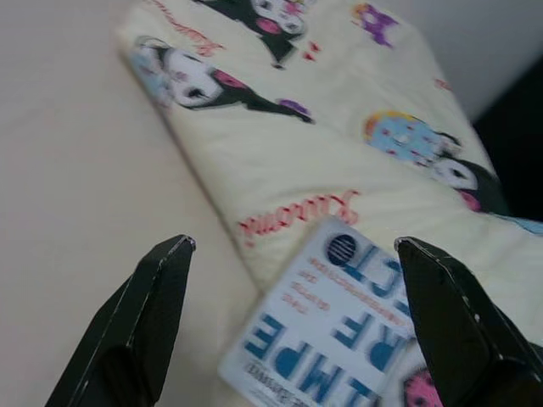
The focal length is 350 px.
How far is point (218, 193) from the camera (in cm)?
41.3
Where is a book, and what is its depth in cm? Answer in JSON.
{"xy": [331, 339], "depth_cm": 34.0}
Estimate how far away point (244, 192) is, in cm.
39.5
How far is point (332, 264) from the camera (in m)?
0.353
